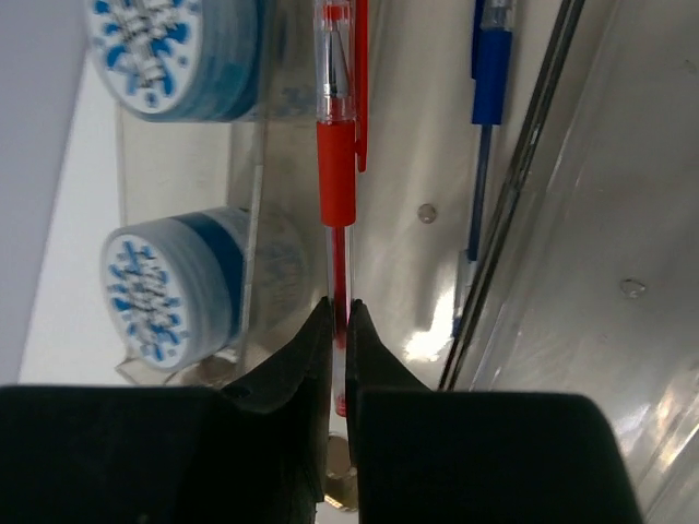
Which object, the spot at pixel (x=116, y=226) or the spot at pixel (x=484, y=294), has more distance to the camera? -> spot at pixel (x=116, y=226)
From the spot at pixel (x=484, y=294), how far is the spot at pixel (x=647, y=46) in centimetres? Digits only. -> 9.6
How far is the spot at pixel (x=348, y=210) from where the picture was taken in centimetres? Digits only. -> 13.0
Looking at this photo, is the spot at pixel (x=178, y=100) or the spot at pixel (x=32, y=223) farther from where the picture was taken? -> spot at pixel (x=32, y=223)
Is the spot at pixel (x=647, y=46) out past 6 cm from the camera? True or false? -> true
